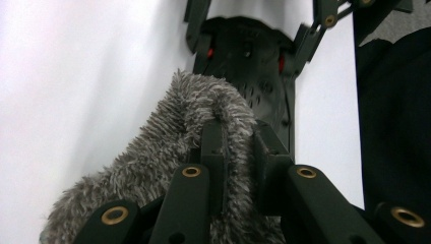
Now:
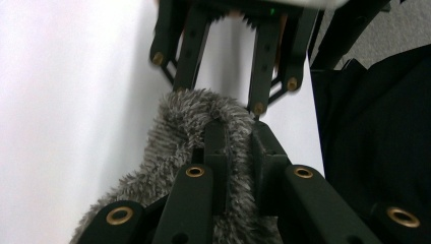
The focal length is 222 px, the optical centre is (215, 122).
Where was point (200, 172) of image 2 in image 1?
on the gripper
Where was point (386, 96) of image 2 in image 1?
[418, 60]
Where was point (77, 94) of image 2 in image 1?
out of view
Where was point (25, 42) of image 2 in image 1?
out of view
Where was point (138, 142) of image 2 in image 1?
[171, 50]
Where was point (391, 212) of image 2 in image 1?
on the gripper
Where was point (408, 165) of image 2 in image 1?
out of view
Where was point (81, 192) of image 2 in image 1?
[108, 88]
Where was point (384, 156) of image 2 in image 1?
[410, 116]
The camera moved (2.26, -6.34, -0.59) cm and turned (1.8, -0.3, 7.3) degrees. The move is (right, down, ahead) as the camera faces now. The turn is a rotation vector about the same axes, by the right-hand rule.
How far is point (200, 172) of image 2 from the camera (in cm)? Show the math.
In image 1: it moves with the camera, so can't triangulate
Depth by eye ≈ 6.7 cm
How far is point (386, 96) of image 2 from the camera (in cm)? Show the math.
In image 1: (418, 60)
Lens distortion: small
With the camera's turn undone = (418, 60) rotated by (-1.8, 0.3, -7.3) degrees = (409, 42)
Parallax in y = 42 − 96 = -54 px
Pixels from centre = 42 − 122 = -80 px
Depth = (focal length × move down − pixels from centre × move ahead) / parallax = (222 × (-6.34) − (-80) × (-0.59)) / (-54) = (-1407.48 − 47.2) / (-54) = -1454.68 / (-54) = 26.9 cm
